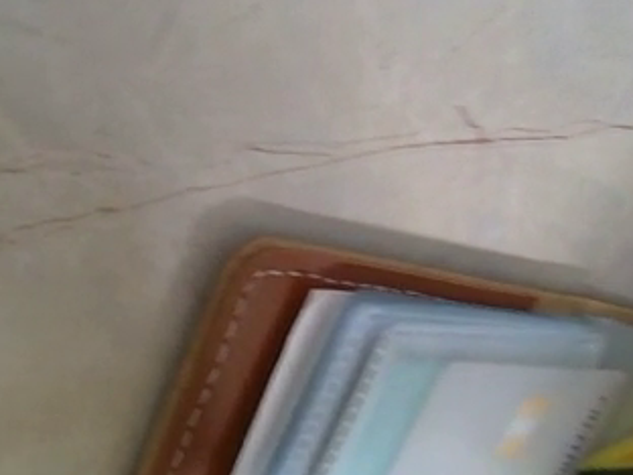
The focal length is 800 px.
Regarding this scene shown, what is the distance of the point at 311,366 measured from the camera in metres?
0.097

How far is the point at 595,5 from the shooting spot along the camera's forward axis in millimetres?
112

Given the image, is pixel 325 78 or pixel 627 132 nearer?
pixel 325 78

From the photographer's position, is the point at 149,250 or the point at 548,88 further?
the point at 548,88

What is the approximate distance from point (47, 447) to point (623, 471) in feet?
0.351

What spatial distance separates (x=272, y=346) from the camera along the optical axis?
0.096m

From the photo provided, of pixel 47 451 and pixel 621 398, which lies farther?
pixel 621 398

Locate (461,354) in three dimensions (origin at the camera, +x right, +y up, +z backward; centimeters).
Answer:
(2.0, -1.6, -11.2)

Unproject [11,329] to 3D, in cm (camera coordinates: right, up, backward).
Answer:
(-3.1, -1.0, -8.0)

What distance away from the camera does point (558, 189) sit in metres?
0.126

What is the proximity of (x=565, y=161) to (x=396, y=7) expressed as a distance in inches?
1.77

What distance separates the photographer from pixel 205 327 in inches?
3.67

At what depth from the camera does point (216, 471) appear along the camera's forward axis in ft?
0.324

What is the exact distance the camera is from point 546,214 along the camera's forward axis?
4.99 inches

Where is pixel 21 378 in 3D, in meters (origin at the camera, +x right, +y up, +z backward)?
(-0.032, -0.015, -0.083)

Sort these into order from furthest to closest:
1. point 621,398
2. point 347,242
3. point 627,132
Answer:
point 621,398, point 627,132, point 347,242

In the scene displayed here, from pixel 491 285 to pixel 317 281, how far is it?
0.124 feet

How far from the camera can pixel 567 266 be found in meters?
0.137

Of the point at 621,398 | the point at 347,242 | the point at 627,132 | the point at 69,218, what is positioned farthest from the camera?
the point at 621,398

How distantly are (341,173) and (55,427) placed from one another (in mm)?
45

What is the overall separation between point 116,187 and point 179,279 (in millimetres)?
15

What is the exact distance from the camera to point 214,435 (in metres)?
0.096

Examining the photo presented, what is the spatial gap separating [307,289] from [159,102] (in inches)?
1.20
